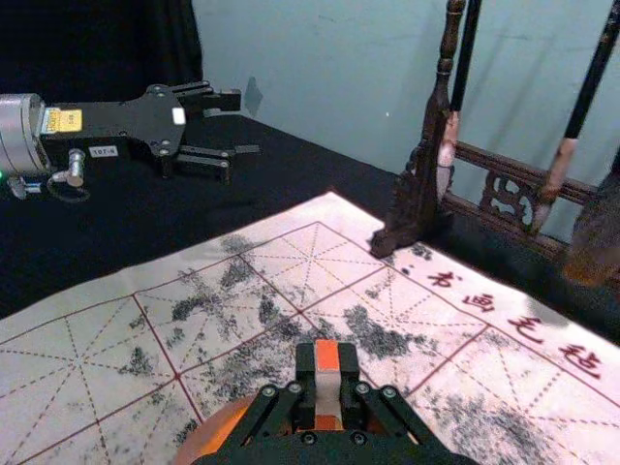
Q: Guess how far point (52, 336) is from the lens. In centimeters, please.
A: 27.4 centimeters.
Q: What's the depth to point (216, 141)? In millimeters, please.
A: 631 millimeters.
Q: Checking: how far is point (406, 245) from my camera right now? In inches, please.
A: 14.5 inches.
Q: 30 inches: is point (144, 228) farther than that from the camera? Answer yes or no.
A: No.
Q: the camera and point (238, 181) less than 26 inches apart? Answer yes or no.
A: Yes.
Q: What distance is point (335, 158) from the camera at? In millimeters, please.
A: 567 millimeters.
